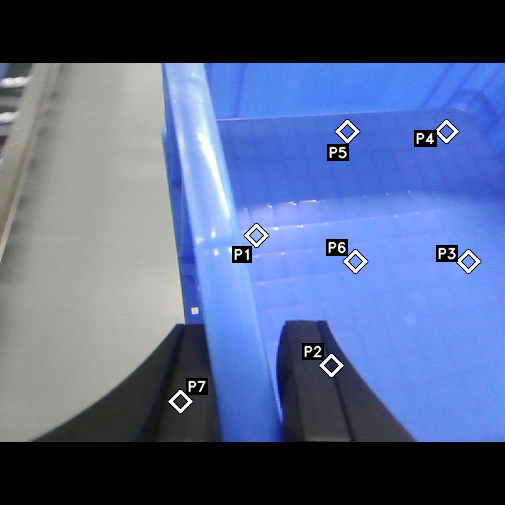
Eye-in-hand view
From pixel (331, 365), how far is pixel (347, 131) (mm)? 313 mm.
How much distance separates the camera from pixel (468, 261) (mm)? 323 mm.
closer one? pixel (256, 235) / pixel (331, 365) Pixel (331, 365).
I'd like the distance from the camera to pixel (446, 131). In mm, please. 385 mm.
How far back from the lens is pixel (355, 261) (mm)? 297 mm.
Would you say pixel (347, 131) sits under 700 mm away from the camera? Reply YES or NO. YES.
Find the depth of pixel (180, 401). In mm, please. 81 mm.
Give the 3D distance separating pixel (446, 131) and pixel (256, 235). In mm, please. 234 mm.
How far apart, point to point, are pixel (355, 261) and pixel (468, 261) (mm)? 103 mm.
